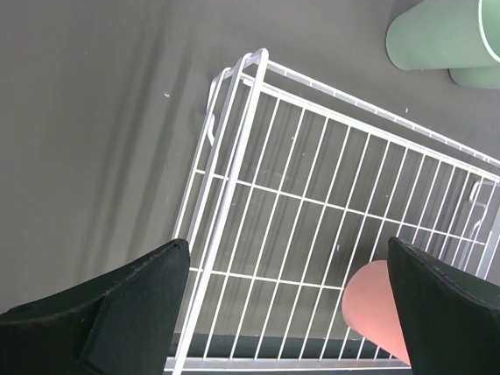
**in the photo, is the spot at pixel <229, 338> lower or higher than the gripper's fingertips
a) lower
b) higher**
a)

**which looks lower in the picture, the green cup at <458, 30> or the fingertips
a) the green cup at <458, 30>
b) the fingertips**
b)

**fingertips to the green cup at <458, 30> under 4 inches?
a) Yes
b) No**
b)

